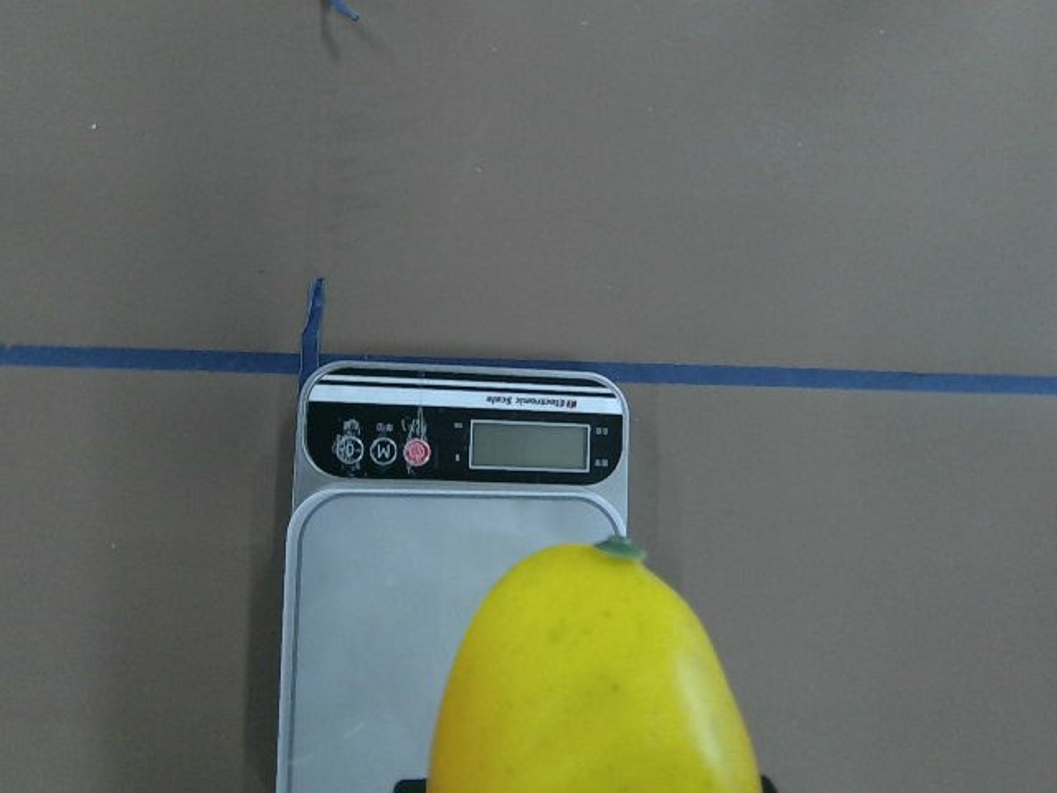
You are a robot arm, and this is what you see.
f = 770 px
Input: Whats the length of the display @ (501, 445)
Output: ~5.3 centimeters.
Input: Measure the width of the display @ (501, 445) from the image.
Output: ~2.1 centimeters.
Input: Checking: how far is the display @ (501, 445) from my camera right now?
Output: ~34.6 centimeters.
